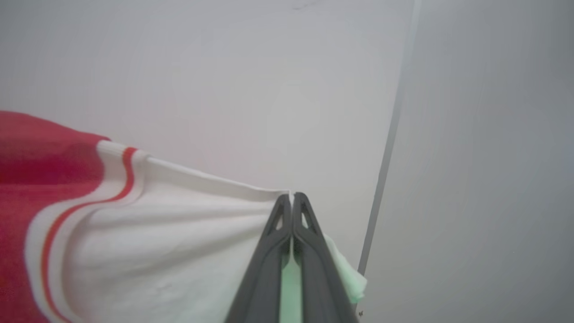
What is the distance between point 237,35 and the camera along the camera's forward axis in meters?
0.402

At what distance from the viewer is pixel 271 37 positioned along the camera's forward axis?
415 mm

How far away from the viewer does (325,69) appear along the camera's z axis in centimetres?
44.5
